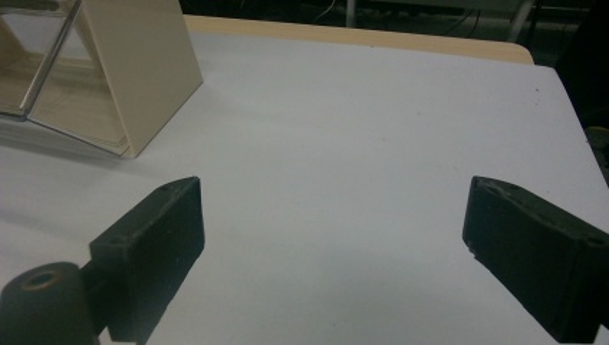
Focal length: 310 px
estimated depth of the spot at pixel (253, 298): 18.4cm.
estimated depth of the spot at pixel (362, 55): 37.3cm.
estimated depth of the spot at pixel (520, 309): 17.1cm.
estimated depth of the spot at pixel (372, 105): 30.6cm.
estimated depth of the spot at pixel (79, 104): 32.5cm.
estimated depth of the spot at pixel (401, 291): 17.8cm.
